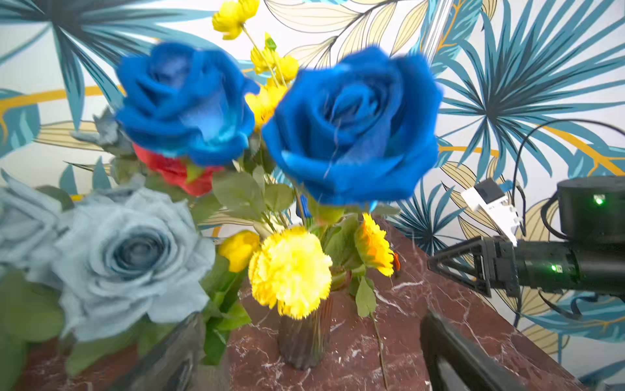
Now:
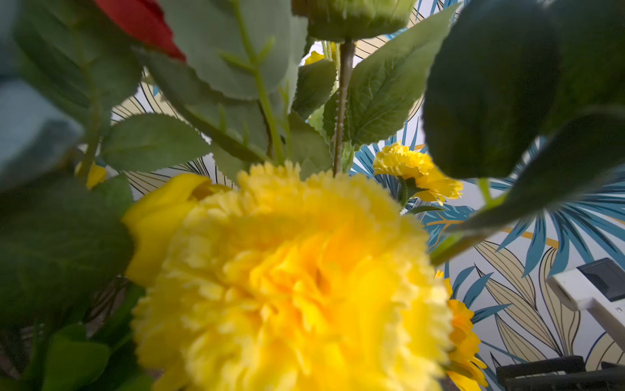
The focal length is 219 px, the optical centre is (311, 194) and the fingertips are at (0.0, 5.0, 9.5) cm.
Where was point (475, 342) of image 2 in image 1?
[380, 252]
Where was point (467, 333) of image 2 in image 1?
[375, 250]
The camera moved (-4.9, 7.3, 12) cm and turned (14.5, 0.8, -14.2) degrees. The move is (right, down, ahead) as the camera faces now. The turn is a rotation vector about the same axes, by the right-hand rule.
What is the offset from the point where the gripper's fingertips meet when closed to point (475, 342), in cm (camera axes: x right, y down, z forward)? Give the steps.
Same point in image 1: (380, 252)
Lens distortion: small
With the camera's turn undone = (380, 252) rotated by (-14.5, -0.8, 14.2) degrees = (359, 334)
Disparity in x = 359 - 475 = -116 px
Pixels from centre = 359 - 311 = 48 px
Depth = (focal length * move right - pixels from centre * move ahead) / disparity = (219 * (-4.9) - 48 * 12) / (-116) = (-1073.1 - 576) / (-116) = -1649.1 / (-116) = 14.2 cm
Right of the camera ≈ 10.7 cm
Down from the camera ≈ 9.0 cm
Offset = (right, down, depth) - fingertips = (10.7, 9.0, 14.2) - (0.0, 5.0, 9.5) = (10.7, 4.0, 4.7) cm
Would the fingertips close on that exact spot? no
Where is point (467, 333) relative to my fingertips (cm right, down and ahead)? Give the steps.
Same point in image 1: (375, 250)
Lens distortion: small
With the camera's turn undone = (375, 250) rotated by (-14.5, -0.8, 14.2) degrees = (354, 330)
Disparity in x = 354 - 467 = -113 px
Pixels from centre = 354 - 311 = 43 px
Depth = (focal length * move right - pixels from centre * move ahead) / disparity = (219 * (-4.9) - 43 * 12) / (-113) = (-1073.1 - 516) / (-113) = -1589.1 / (-113) = 14.1 cm
Right of the camera ≈ 10.1 cm
Down from the camera ≈ 8.4 cm
Offset = (right, down, depth) - fingertips = (10.1, 8.4, 14.1) - (0.0, 5.0, 9.5) = (10.1, 3.4, 4.6) cm
Would the fingertips close on that exact spot? no
